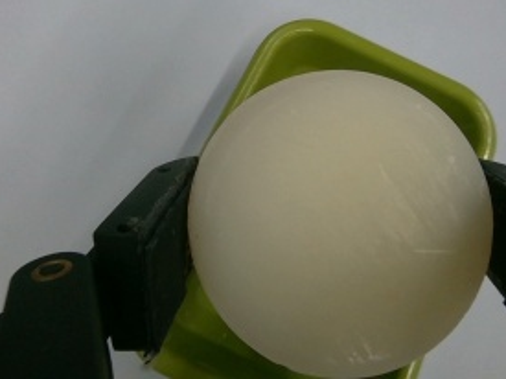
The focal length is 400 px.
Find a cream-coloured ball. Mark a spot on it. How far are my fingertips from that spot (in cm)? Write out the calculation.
Where the fingertips would meet: pixel (332, 185), depth ≈ 11.4 cm
Cream-coloured ball: pixel (343, 216), depth ≈ 7.5 cm
Forward = object depth - fingertip depth = 7.5 - 11.4 = -3.9 cm
Right of the fingertips ≈ -0.1 cm
Down from the fingertips ≈ 0.3 cm
Distance = √(forward² + right² + down²) = √((-3.9)² + (-0.1)² + 0.3²) = 3.9 cm
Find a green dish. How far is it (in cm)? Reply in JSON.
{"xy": [308, 46], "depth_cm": 15.3}
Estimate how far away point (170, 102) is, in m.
0.17
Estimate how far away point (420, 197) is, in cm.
7.6
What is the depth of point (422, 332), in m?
0.08
